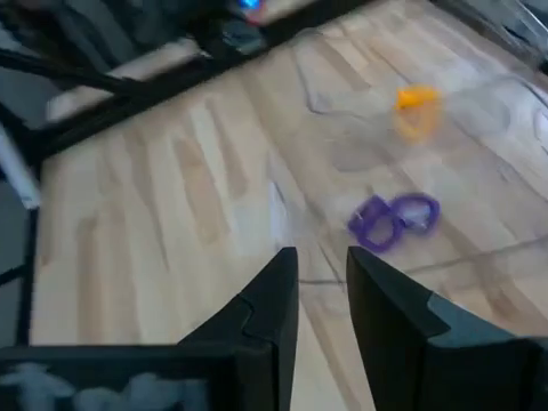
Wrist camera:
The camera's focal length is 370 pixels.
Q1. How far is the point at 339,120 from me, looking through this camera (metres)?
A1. Approximately 0.517 m.

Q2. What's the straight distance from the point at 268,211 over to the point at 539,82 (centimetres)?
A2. Approximately 38.4 cm.

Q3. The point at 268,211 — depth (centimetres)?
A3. Approximately 46.5 cm.

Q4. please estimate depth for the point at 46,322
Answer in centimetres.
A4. Approximately 46.8 cm.

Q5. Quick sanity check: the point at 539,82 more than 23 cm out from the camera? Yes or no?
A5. Yes.

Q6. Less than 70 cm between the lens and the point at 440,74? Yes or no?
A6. Yes.

